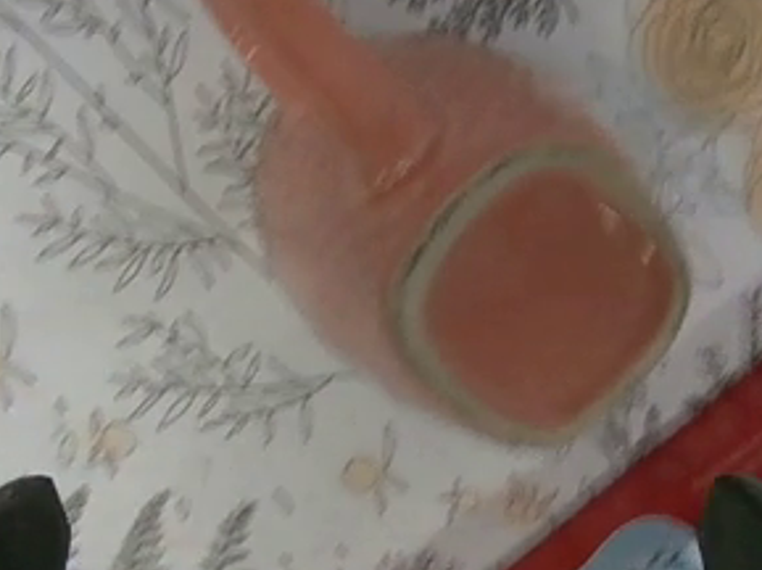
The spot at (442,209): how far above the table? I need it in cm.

8.6

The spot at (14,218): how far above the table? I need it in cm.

0.0

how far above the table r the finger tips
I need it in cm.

10.7

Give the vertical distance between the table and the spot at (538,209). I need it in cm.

8.8

